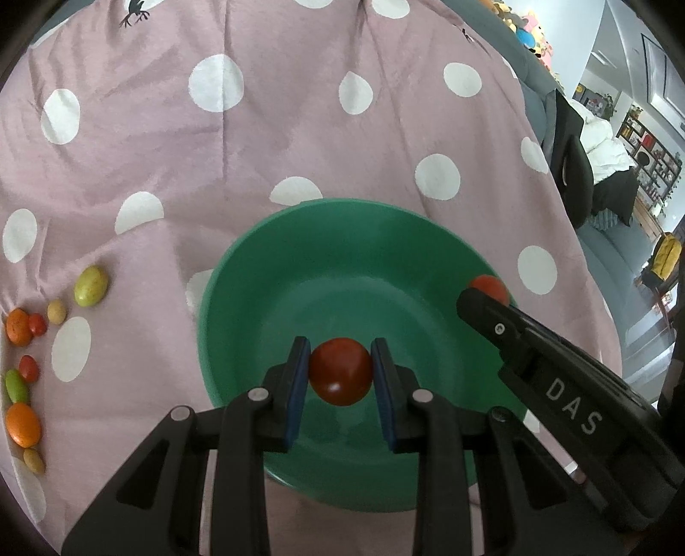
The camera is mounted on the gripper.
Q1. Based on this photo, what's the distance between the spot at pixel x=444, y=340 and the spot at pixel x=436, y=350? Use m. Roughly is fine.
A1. 0.01 meters

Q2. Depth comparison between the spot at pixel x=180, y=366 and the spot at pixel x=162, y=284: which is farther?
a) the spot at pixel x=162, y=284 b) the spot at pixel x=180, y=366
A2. a

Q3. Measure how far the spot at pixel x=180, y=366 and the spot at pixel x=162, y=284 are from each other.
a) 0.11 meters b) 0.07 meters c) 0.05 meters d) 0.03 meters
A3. b

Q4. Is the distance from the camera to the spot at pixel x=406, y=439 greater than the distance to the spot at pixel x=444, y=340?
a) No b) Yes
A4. a

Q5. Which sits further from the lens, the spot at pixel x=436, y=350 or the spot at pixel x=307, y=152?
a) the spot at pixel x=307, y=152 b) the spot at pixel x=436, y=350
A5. a

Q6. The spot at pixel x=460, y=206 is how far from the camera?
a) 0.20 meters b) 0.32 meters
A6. b

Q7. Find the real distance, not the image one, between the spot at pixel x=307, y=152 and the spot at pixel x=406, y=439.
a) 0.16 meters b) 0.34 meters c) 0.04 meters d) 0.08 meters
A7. b

